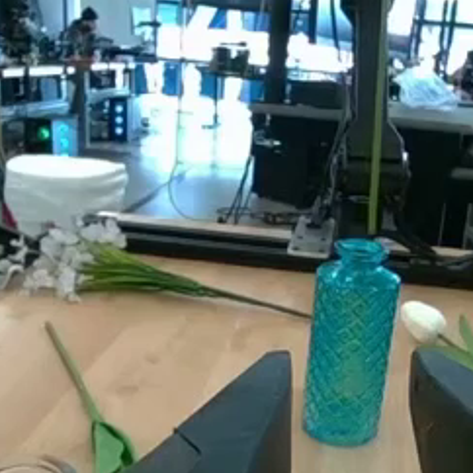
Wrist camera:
(1) Must the white bud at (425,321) go left or right to be in the horizontal centre of the picture? Return JSON.
Solution: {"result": "left"}
(2) Is the 2 cm finger gap wide enough to fit the blue vase? Return JSON.
Solution: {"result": false}
(3) where is the blue vase at (358,286) relative to the white bud at (425,321) in camera left/right, up/down, forward/back terms? I need it in centimeters. Use signs: + is right and down and forward. Return JSON.
Solution: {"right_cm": -8.2, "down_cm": -3.5, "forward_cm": -19.6}
